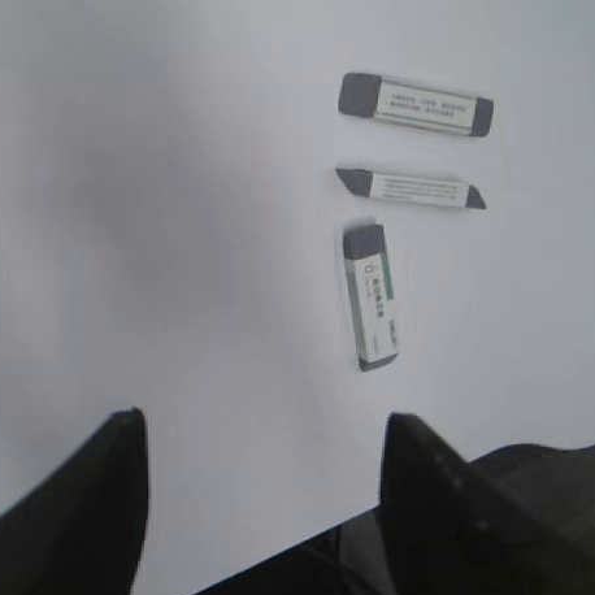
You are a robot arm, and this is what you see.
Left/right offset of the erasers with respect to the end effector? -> Maybe 48 millimeters right.
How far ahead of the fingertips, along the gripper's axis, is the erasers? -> It's 143 millimeters.
